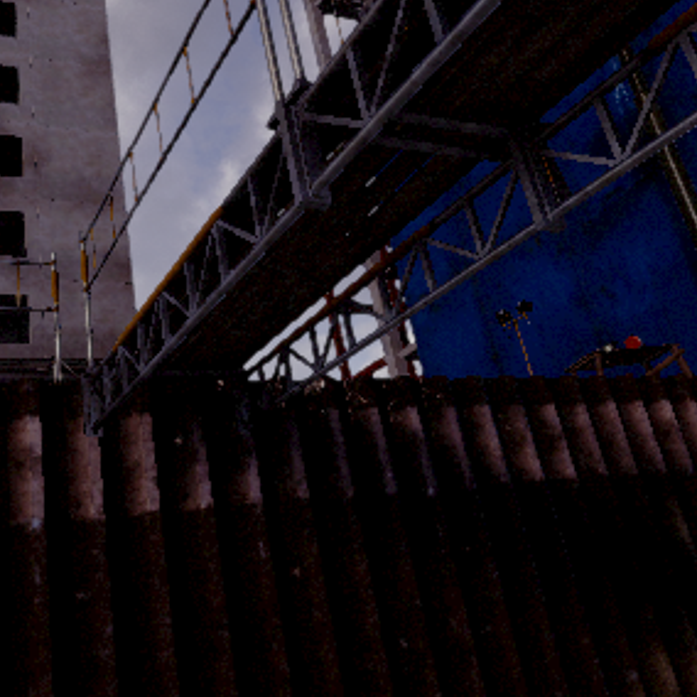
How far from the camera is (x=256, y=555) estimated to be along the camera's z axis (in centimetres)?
717

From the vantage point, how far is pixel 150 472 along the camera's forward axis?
688 centimetres

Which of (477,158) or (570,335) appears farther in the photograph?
(570,335)

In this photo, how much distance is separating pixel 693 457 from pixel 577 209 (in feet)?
48.5

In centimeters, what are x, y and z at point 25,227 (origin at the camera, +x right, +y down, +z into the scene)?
(-1411, -533, 3232)

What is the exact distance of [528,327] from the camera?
2613 centimetres

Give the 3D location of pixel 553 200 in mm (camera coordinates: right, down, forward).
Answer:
(1065, -810, 4360)

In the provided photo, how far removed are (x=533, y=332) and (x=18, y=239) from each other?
23.8 metres

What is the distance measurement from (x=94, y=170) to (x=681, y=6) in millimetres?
24556

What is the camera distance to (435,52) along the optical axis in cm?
279

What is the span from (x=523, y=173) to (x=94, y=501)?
4380 millimetres

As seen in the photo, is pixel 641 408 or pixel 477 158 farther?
pixel 641 408

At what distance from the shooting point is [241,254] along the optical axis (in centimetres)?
515

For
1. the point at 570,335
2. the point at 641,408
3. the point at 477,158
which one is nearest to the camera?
the point at 477,158

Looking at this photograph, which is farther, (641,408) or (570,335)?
(570,335)

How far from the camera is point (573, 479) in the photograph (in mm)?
9509

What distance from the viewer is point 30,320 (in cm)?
3091

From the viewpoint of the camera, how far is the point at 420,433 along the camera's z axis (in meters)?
8.61

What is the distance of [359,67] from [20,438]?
15.4 feet

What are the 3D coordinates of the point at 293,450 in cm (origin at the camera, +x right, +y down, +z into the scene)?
(-57, 97, 772)

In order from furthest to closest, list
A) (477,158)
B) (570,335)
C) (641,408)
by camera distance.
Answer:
(570,335) > (641,408) > (477,158)

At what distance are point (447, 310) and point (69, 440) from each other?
2351 cm

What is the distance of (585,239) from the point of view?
79.6 ft
